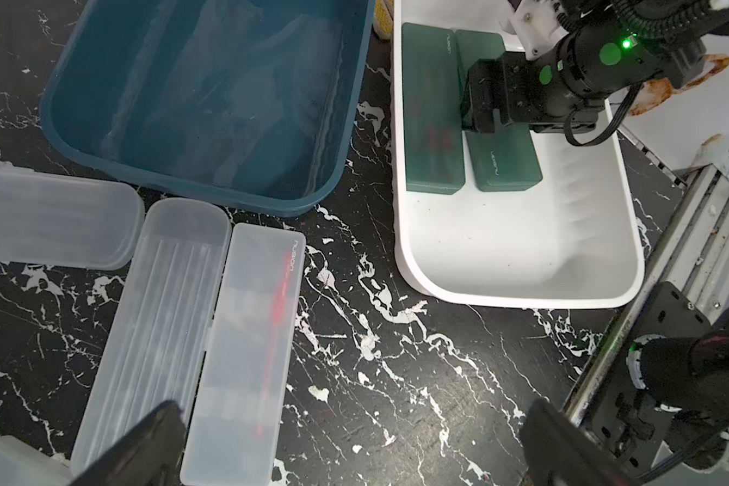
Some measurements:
**Does the white box at pixel (524, 245) lie closer than 30 in to the tips of the claw? Yes or no?**
Yes

**Starting from the current fingertip position, how should the arm move in the gripper frame to reach the blue box at pixel (73, 93), in inches?**
9.5 in to the left, 1.3 in up, 10.1 in forward

